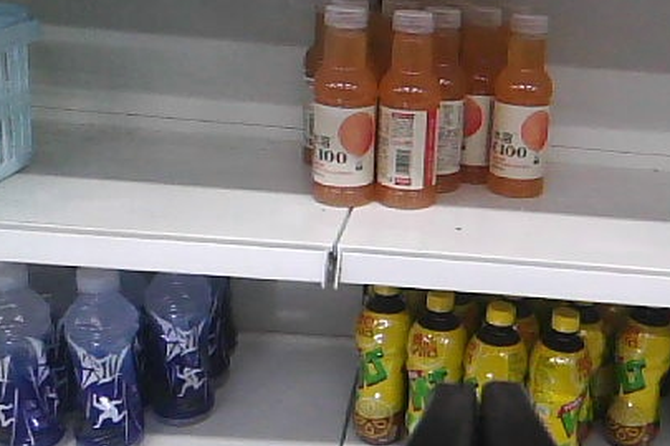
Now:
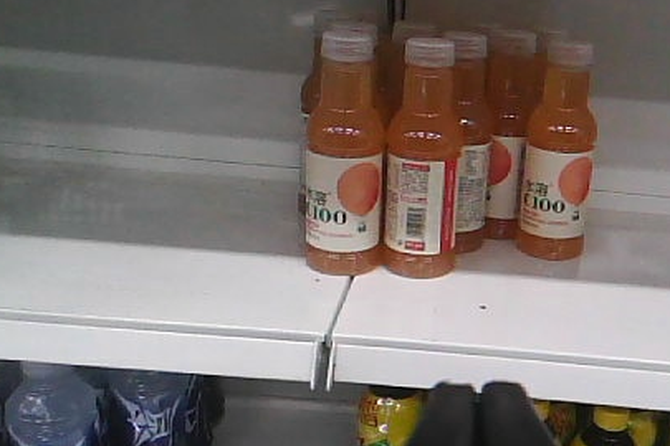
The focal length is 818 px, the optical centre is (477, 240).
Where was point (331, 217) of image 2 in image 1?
[334, 157]
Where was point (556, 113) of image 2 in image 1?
[519, 73]
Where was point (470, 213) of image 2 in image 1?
[448, 159]
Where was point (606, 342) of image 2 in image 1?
[558, 253]
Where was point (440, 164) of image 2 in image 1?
[423, 113]
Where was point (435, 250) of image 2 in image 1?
[420, 185]
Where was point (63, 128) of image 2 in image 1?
[97, 94]
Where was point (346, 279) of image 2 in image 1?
[346, 210]
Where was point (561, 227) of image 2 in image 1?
[524, 169]
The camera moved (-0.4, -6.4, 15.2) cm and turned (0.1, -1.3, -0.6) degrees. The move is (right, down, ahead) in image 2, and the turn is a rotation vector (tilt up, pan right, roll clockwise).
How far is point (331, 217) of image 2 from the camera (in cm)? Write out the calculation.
Match in image 1: (334, 157)
Lens distortion: small
Corrected for the turn = (334, 157) rotated by (-0.1, 1.3, 0.6) degrees = (354, 157)
Shift in y = 157 - 217 = -60 px
Pixels from centre = 157 - 240 = -83 px
Depth = (focal length × move down - pixels from centre × move ahead) / shift = (818 × (-6.4) - (-83) × 15.2) / (-60) = (-5235.2 - (-1261.6)) / (-60) = -3973.6 / (-60) = 66.2 cm
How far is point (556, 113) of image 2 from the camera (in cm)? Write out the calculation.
Match in image 1: (519, 73)
Lens distortion: small
Corrected for the turn = (519, 73) rotated by (-0.1, 1.3, 0.6) degrees = (539, 75)
Shift in y = 75 - 113 = -38 px
Pixels from centre = 75 - 240 = -165 px
Depth = (focal length × move down - pixels from centre × move ahead) / shift = (818 × (-6.4) - (-165) × 15.2) / (-38) = (-5235.2 - (-2508)) / (-38) = -2727.2 / (-38) = 71.8 cm
